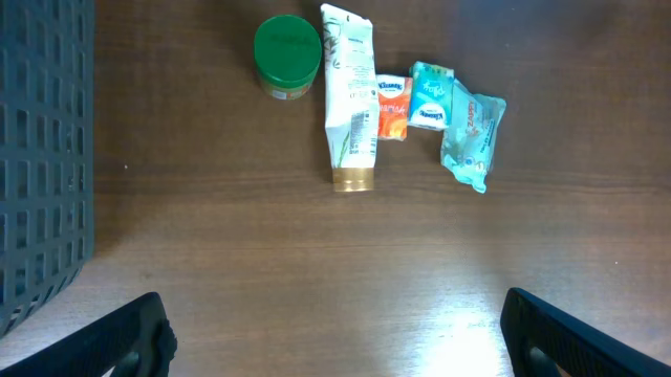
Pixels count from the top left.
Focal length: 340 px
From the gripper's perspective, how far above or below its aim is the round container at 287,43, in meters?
up: 0.055
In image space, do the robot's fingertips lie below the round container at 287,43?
Yes
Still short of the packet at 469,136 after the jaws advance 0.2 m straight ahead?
Yes
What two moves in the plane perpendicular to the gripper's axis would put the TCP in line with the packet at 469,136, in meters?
right: 0.160 and down: 0.051
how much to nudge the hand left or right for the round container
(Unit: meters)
left: 0.048
